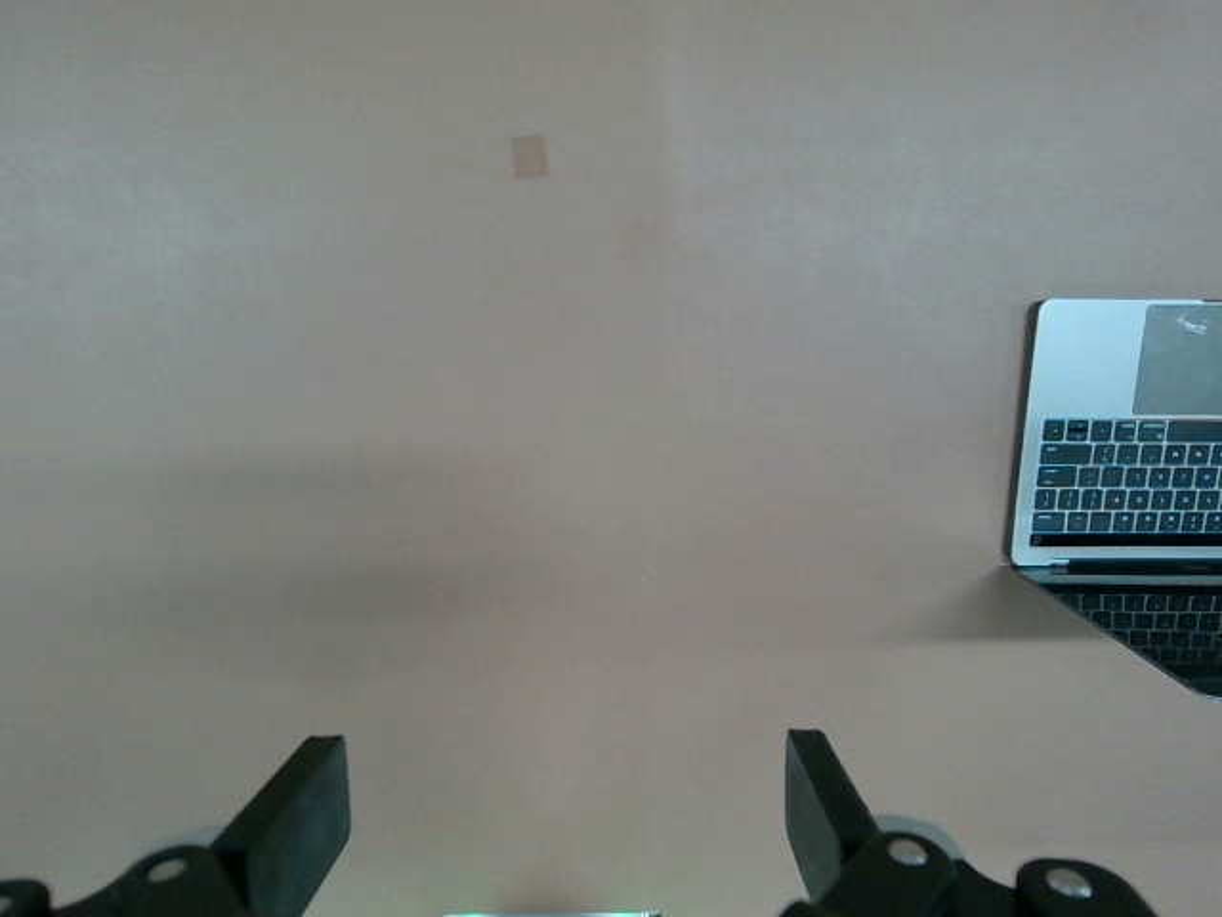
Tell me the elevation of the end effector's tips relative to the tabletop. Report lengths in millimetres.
419 mm
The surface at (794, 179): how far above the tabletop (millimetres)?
0 mm
